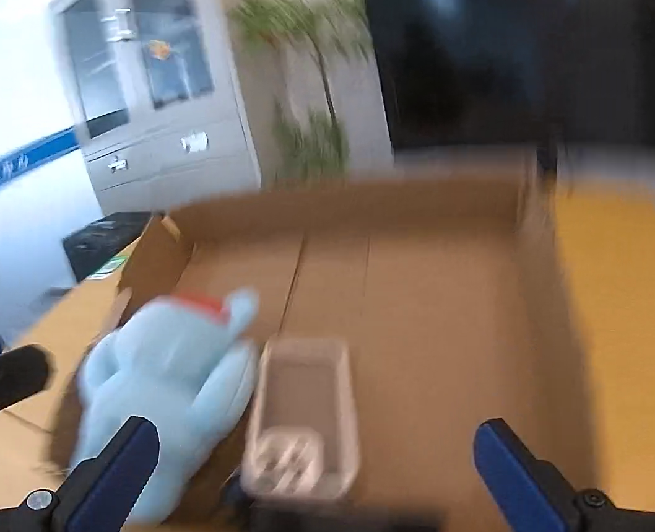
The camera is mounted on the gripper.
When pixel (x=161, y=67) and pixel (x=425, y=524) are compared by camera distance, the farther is pixel (x=161, y=67).
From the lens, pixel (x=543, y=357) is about 27.4 centimeters away.
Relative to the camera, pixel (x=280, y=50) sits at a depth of 128.2 centimeters.
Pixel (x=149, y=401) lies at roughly 24.9 centimeters from the camera.
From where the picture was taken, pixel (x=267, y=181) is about 123.7 centimeters away.
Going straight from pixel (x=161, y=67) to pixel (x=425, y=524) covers 136.0 centimeters.
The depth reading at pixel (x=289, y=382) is 33.0 centimeters.
